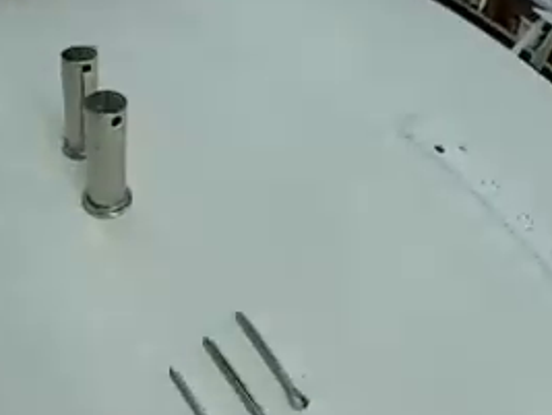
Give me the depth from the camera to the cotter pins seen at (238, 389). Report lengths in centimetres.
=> 16.7 centimetres
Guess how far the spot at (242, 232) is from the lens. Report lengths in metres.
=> 0.227 metres
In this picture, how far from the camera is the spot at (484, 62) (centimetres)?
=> 60.6 centimetres
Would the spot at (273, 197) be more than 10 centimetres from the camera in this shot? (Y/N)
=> Y
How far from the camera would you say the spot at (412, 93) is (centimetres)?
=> 41.5 centimetres
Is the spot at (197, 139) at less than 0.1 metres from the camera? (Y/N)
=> N
